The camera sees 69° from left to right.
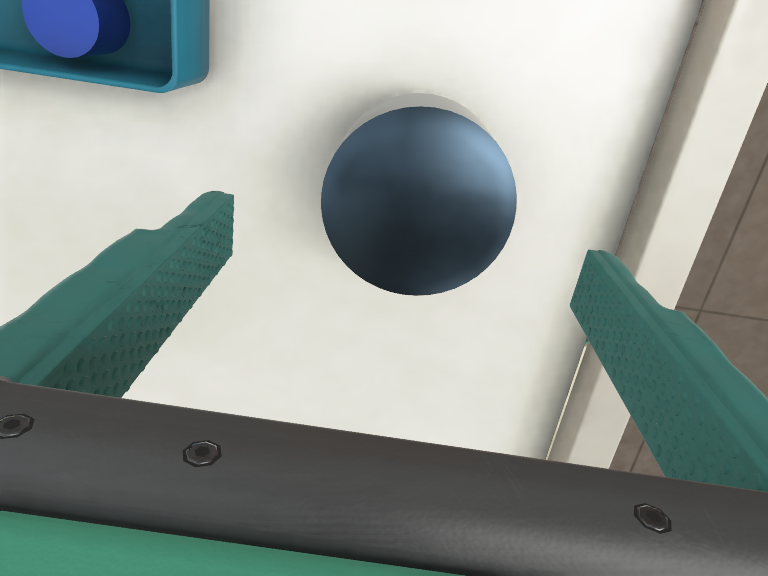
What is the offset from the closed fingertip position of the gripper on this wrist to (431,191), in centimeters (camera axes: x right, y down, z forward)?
(1.3, -3.0, 4.4)

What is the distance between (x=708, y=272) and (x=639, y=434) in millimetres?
487

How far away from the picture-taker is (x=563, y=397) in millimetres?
390

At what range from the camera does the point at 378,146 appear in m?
0.244

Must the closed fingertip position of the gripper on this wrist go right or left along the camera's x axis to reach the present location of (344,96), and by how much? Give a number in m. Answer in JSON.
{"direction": "left", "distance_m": 0.030}

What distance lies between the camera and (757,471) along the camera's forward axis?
0.104 metres

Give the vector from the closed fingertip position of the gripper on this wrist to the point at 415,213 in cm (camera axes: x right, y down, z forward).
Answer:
(0.6, -2.1, 4.8)

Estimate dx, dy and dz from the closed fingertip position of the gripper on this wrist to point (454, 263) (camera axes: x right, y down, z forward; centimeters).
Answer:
(2.5, 0.2, 5.8)

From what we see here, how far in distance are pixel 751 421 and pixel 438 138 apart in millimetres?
164

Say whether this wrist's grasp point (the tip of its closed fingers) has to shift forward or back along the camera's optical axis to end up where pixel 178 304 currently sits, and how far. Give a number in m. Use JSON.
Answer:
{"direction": "back", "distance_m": 0.049}

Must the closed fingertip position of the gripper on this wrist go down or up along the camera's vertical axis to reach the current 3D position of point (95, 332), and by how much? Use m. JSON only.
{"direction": "down", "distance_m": 0.022}

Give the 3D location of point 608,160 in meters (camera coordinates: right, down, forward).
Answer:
(0.128, -0.073, 0.319)

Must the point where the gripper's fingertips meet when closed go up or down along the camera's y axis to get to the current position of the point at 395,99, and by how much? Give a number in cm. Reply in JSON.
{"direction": "up", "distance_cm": 7.8}

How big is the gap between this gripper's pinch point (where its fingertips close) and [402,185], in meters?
0.054

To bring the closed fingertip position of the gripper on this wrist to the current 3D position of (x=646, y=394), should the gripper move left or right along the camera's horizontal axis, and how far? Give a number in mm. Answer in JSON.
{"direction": "right", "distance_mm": 60}

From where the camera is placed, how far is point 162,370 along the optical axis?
394mm

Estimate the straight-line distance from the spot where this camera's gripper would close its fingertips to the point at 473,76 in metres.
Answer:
0.144

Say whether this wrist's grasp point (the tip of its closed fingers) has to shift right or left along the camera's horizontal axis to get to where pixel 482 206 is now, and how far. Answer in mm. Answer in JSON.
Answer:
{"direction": "right", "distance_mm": 36}

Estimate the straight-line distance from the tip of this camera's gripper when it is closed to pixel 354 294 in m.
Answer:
0.158

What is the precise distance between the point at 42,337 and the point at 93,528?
0.194ft
